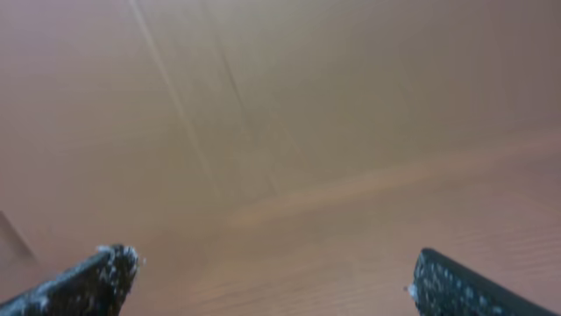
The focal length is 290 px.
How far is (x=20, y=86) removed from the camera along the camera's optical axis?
2.231ft

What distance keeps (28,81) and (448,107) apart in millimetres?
930

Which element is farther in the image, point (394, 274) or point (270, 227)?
point (270, 227)

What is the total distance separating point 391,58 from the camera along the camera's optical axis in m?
0.519

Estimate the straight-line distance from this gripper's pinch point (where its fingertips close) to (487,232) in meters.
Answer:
0.379

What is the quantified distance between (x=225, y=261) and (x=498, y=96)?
577mm

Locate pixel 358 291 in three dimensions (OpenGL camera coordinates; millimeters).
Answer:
(99, -166, -347)

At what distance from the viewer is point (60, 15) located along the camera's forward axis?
1.990ft

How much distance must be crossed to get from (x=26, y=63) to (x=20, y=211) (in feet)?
1.458

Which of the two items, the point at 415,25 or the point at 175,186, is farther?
the point at 175,186

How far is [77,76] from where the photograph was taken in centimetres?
64.6

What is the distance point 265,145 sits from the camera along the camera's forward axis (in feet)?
2.034

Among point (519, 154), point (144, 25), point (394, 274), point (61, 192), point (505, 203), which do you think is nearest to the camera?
point (394, 274)

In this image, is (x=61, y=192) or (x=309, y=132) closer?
(x=309, y=132)

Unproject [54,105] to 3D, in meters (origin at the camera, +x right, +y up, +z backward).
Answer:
(-0.540, 0.122, -0.680)

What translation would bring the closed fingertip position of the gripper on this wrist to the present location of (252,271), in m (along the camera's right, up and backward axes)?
(-0.042, -0.151, -0.363)

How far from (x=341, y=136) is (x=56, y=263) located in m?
0.880

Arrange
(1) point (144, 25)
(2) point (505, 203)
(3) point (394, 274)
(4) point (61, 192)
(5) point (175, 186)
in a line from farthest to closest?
(4) point (61, 192), (5) point (175, 186), (1) point (144, 25), (2) point (505, 203), (3) point (394, 274)

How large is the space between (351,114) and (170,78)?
389 mm

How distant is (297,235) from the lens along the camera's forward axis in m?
0.507

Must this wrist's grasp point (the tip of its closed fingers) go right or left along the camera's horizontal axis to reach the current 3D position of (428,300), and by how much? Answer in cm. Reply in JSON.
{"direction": "right", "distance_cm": 4.7}

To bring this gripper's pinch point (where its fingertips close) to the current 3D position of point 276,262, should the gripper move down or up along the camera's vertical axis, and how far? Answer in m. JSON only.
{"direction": "down", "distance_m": 0.136}

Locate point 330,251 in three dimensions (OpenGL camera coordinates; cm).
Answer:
(7.9, -14.5, -43.5)

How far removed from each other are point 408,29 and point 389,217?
328 mm

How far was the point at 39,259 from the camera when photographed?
87.8cm

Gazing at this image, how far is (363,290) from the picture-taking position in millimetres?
345

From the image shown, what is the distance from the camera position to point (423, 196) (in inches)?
18.79
